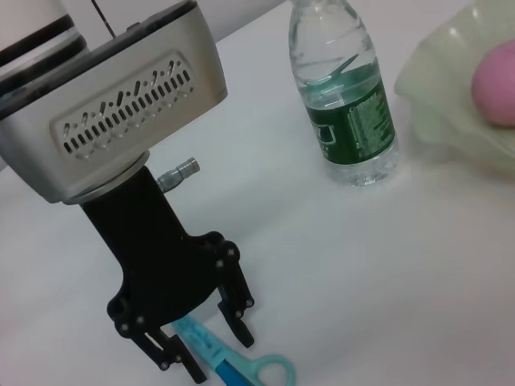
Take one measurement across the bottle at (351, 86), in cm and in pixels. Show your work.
Physical size ≈ 5.7 cm
Edge pixels: (302, 99), (381, 79)
Size in the image = √((381 − 302)² + (99 − 79)²) = 81 px
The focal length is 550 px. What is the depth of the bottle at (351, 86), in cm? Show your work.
Depth = focal length × physical size / size in the image = 550 × 5.7 / 81 = 38.7 cm
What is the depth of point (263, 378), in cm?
35.8
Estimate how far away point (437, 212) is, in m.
0.40
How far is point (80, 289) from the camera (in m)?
0.51
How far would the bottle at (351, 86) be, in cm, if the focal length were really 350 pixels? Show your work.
Depth = focal length × physical size / size in the image = 350 × 5.7 / 81 = 24.6 cm
